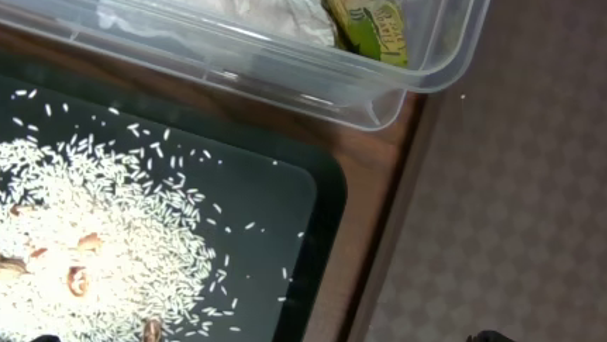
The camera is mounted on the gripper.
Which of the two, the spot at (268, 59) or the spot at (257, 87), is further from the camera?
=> Looks like the spot at (257, 87).
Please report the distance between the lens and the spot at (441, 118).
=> I'd estimate 302 millimetres.
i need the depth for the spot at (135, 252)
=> 272 millimetres, roughly.
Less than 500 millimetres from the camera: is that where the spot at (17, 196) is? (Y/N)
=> Y
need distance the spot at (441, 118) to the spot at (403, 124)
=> Approximately 25 millimetres.
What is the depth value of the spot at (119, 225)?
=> It's 271 millimetres away.
